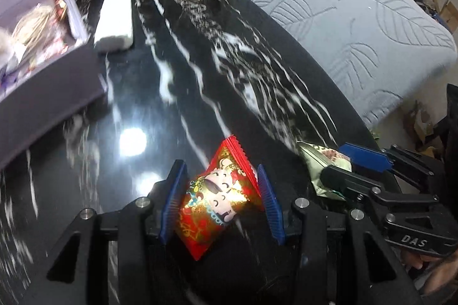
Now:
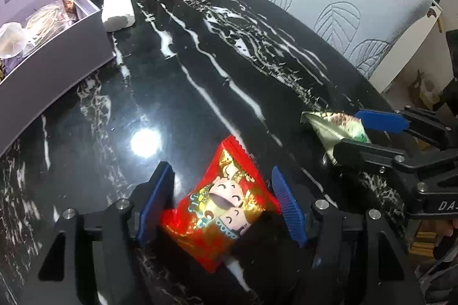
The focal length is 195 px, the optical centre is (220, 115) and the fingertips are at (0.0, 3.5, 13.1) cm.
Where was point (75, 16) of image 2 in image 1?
[66, 28]
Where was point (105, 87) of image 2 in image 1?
[93, 132]
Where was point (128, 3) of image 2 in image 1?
[128, 18]
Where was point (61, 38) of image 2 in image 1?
[50, 69]
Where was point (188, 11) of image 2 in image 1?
[195, 37]
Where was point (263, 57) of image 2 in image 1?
[272, 114]
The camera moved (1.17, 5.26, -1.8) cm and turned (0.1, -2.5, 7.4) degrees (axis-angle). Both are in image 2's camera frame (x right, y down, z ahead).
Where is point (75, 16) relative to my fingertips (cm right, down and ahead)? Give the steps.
Same point in image 1: (66, 28)
Lens distortion: too large to triangulate
Estimated depth ≈ 17.8 cm
Right of the camera ≈ -19.0 cm
Down from the camera ≈ -13.0 cm
Offset = (right, down, depth) − fingertips = (-19.0, -13.0, 17.8) − (0.0, 3.5, 13.1) = (-19.0, -16.5, 4.7) cm
Would closing now pinch that exact spot? no
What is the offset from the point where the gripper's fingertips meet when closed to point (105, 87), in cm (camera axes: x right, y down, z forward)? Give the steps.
Same point in image 1: (93, 132)
Lens distortion: too large to triangulate
Estimated depth ≈ 15.6 cm
Right of the camera ≈ -10.6 cm
Down from the camera ≈ -2.6 cm
Offset = (right, down, depth) − fingertips = (-10.6, -2.6, 15.6) − (0.0, 3.5, 13.1) = (-10.6, -6.1, 2.5) cm
Would closing now pinch that exact spot? no
